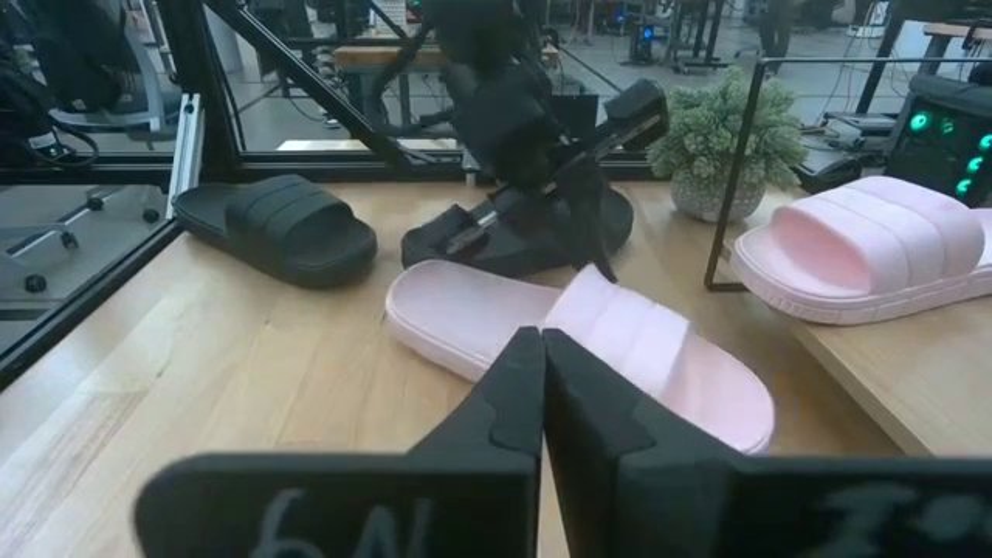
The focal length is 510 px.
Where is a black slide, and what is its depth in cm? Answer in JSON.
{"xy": [273, 222], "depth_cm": 42.1}
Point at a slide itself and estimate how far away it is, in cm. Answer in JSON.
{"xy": [870, 253], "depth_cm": 29.7}
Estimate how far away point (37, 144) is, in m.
0.63
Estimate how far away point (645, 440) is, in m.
0.06
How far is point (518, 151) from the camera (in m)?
0.32
